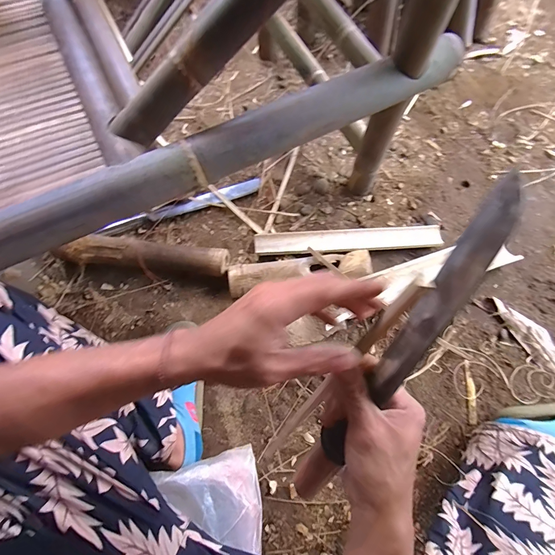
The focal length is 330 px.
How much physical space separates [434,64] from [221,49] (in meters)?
0.339

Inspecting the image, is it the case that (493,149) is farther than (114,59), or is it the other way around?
(493,149)

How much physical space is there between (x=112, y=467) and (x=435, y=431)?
58.6 centimetres

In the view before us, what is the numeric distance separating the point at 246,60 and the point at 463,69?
64.5cm

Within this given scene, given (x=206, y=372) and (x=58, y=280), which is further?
(x=58, y=280)

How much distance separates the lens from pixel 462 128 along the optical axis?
0.913 m

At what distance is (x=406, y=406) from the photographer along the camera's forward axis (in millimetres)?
272

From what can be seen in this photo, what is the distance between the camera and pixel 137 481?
408 mm

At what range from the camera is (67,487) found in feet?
1.223

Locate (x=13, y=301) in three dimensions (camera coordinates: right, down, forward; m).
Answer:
(-0.336, 0.031, 0.421)

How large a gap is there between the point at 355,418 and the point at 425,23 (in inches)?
20.04

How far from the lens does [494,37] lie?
101.9 centimetres

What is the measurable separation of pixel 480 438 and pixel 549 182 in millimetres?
668

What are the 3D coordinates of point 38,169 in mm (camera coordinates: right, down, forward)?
(-341, -154, 472)

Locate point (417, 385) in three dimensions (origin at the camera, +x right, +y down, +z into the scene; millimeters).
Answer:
(292, 225, 691)

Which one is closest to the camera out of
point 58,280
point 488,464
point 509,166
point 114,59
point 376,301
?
point 376,301

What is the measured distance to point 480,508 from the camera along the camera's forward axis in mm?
509

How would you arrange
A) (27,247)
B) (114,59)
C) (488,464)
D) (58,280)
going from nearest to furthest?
(27,247), (114,59), (488,464), (58,280)

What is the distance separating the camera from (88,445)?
0.389 meters

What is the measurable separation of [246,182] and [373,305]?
66.2 cm

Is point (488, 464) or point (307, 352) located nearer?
point (307, 352)

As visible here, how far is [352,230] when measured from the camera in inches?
31.33

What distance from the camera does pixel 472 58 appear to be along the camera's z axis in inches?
38.83
